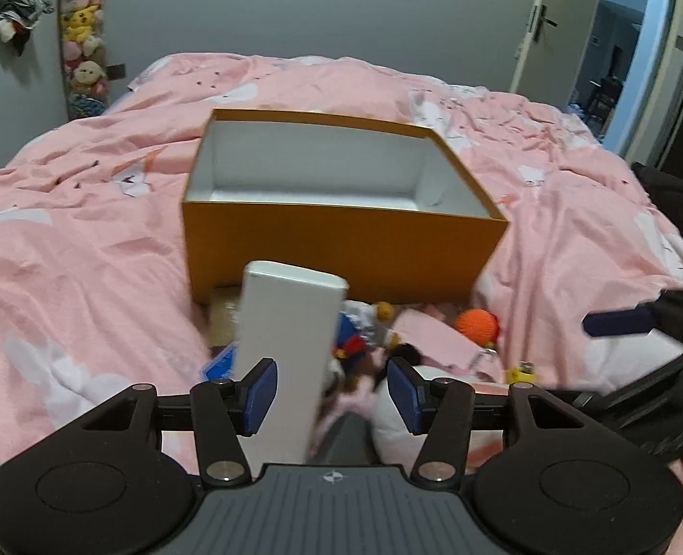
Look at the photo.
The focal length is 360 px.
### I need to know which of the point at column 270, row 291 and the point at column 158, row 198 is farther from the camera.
point at column 158, row 198

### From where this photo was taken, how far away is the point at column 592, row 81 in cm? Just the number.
318.3

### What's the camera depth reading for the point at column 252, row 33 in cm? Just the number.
159.2

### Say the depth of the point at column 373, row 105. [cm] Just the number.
59.3

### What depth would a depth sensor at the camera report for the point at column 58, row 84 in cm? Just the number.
126.6

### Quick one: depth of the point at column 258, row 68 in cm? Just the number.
84.6

